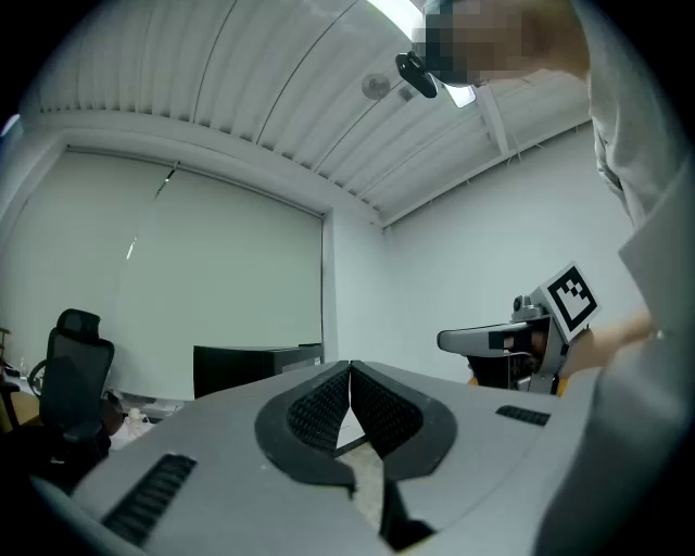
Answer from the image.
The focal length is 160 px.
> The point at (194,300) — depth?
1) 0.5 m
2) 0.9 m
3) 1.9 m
2
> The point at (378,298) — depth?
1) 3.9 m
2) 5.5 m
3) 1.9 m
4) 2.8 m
3
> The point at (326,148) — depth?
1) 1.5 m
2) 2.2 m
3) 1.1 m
1
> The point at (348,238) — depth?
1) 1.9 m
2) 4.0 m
1
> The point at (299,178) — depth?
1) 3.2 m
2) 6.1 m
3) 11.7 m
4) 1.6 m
4
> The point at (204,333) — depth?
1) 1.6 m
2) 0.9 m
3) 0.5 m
2
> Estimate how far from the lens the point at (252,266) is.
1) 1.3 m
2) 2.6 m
1
